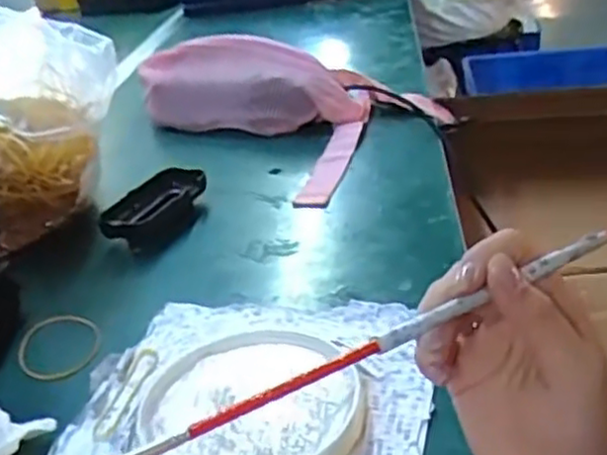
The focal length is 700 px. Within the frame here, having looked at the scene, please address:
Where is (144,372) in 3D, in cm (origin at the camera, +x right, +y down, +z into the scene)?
(-9.9, 9.1, 44.1)

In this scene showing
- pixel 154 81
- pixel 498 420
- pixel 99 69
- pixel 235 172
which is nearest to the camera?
pixel 498 420

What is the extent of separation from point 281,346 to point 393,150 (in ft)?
1.084

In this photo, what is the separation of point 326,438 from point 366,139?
431 millimetres

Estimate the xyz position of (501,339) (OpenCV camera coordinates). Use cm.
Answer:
(8.8, 5.0, 31.0)

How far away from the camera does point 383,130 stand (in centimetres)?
74.8

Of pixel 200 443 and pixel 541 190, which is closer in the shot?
pixel 200 443

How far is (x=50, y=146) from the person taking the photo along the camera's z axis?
1.844 ft

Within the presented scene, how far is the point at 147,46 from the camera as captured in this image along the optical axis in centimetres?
144.1

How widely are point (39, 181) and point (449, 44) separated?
1786mm

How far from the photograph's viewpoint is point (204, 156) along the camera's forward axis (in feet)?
2.460

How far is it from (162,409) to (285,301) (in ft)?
0.420

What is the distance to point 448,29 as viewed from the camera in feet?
6.934

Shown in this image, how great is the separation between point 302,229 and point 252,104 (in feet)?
0.784

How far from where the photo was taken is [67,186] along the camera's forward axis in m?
0.599

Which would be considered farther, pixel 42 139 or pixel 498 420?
pixel 42 139

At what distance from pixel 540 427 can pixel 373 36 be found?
92.9cm

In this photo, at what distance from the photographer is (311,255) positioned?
54.1cm

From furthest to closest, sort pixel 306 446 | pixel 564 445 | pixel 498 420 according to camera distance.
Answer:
pixel 306 446
pixel 498 420
pixel 564 445

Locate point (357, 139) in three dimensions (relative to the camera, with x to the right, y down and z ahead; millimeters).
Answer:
(55, -89, 723)

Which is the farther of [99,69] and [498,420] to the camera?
[99,69]

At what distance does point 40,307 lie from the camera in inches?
21.02

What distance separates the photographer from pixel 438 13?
207.3 cm
